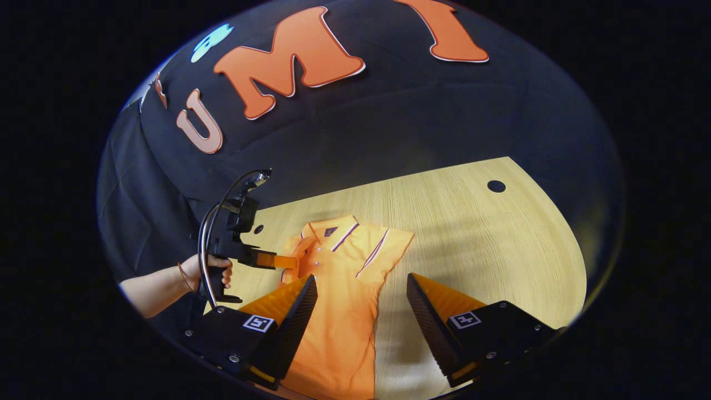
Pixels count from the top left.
Q1. whats closer to the camera the shirt at [339, 311] or point [273, 165]
A1. The shirt at [339, 311]

Q2. distance the shirt at [339, 311] and the table at [489, 250]
In inches, please. Roughly is fine. Spell it out.
A2. Twelve inches

Q3. Which of the table at [489, 250] or point [504, 201] is the shorter distance from the camera?
A3. The table at [489, 250]

Q4. Of the two, point [258, 128] and point [312, 284], which one is farther back?
A4. Point [258, 128]

